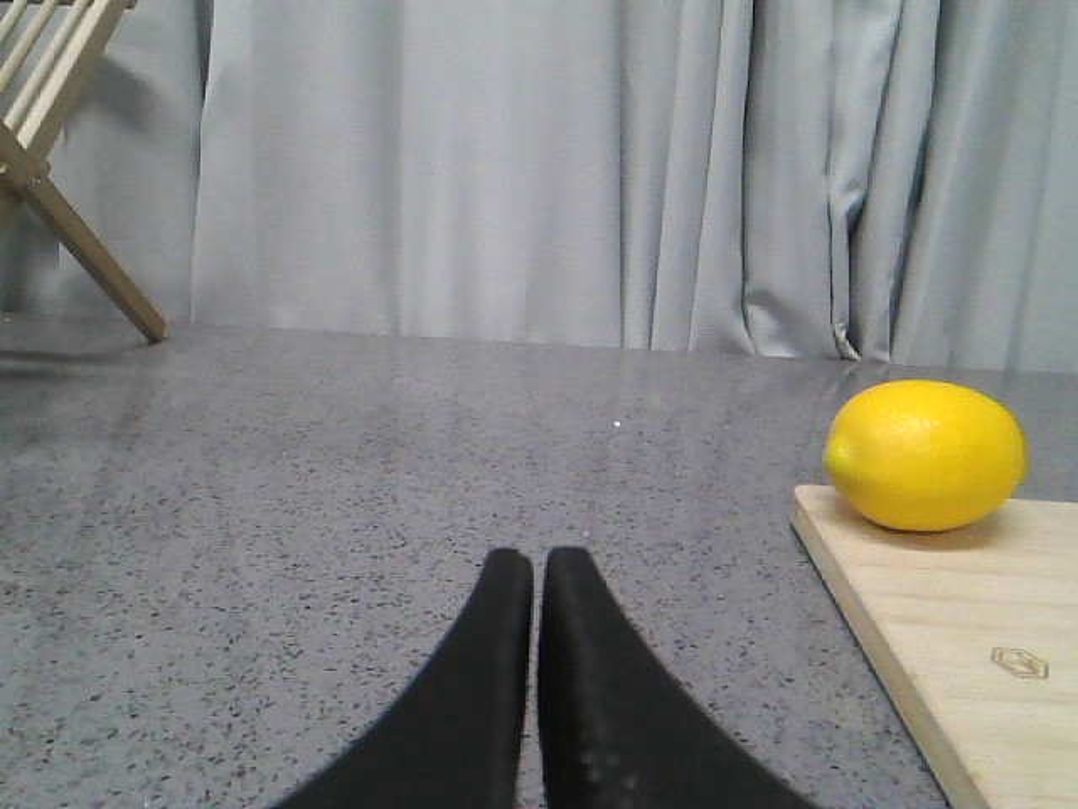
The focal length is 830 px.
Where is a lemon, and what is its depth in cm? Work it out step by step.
Location: (927, 454)
Edge pixels: (925, 380), (925, 531)
Apparent size = 531 - 380 = 151 px
Real size ≈ 6.4 cm
Depth = focal length · real size / apparent size = 830 · 6.4 / 151 = 35.2 cm
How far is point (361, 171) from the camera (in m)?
0.692
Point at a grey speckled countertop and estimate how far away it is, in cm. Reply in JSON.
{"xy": [371, 489], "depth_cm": 42.0}
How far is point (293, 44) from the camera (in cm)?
65.8
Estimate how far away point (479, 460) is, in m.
0.463
